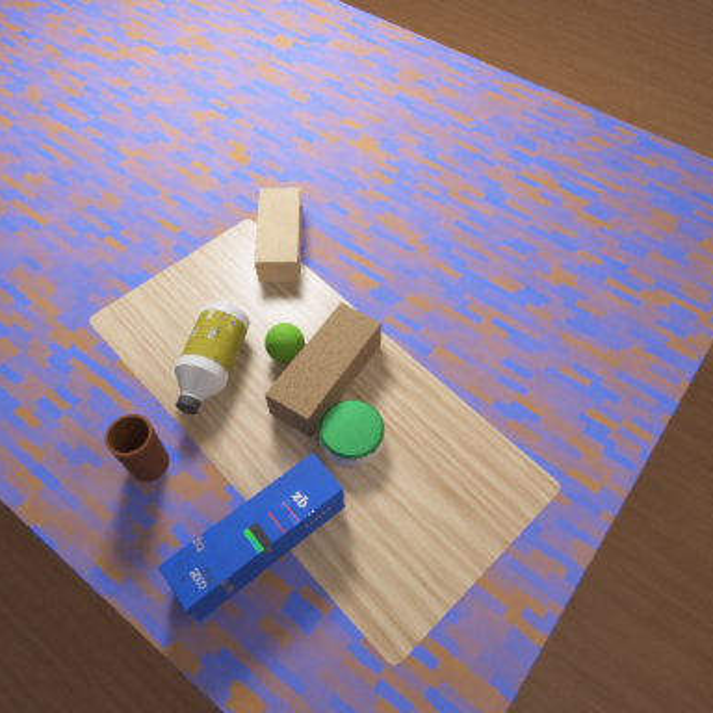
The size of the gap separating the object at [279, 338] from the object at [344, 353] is 1.0 centimeters.
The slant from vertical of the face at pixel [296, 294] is 90 degrees.
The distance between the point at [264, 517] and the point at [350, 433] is 15.5 centimeters.
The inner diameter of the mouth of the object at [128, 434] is 4.8 centimeters.
